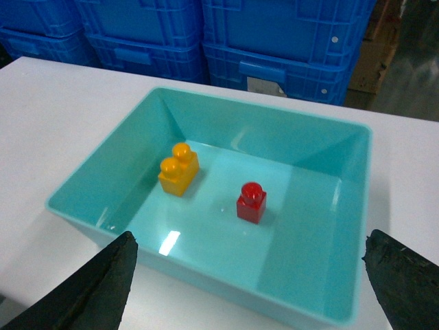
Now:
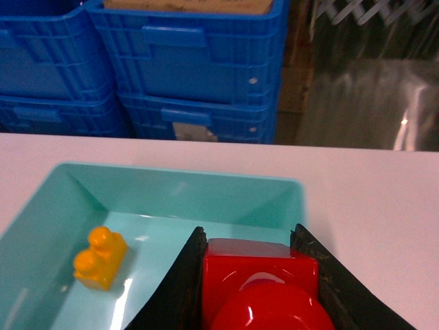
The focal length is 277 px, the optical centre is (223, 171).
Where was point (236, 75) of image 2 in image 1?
[319, 33]
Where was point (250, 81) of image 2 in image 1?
[331, 39]
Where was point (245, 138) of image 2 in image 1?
[315, 100]
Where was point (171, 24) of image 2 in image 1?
out of view
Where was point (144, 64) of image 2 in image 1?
[232, 16]
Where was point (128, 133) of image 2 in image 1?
[204, 83]
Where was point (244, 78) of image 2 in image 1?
[327, 35]
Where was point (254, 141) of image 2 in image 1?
[323, 102]
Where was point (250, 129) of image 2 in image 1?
[321, 90]
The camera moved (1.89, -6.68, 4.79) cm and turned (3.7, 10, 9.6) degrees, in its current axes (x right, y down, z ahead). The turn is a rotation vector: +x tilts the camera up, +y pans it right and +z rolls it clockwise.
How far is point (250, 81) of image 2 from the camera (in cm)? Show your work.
In image 1: (331, 39)
Lens distortion: small
Without the rotation = (331, 39) rotated by (-3.7, -10, -9.6) degrees = (256, 54)
Shift in y = 54 − 81 = -27 px
Pixels from centre = 54 − 171 = -117 px
Depth = (focal length × move down − pixels from centre × move ahead) ÷ shift = (277 × (-6.68) − (-117) × 4.79) ÷ (-27) = (-1850.36 − (-560.43)) ÷ (-27) = -1289.93 ÷ (-27) = 47.8 cm
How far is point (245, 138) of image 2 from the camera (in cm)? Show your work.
In image 1: (315, 100)
Lens distortion: small
Without the rotation = (315, 100) rotated by (-3.7, -10, -9.6) degrees = (252, 111)
Shift in y = 111 − 138 = -27 px
Pixels from centre = 111 − 171 = -60 px
Depth = (focal length × move down − pixels from centre × move ahead) ÷ shift = (277 × (-6.68) − (-60) × 4.79) ÷ (-27) = (-1850.36 − (-287.4)) ÷ (-27) = -1562.96 ÷ (-27) = 57.9 cm
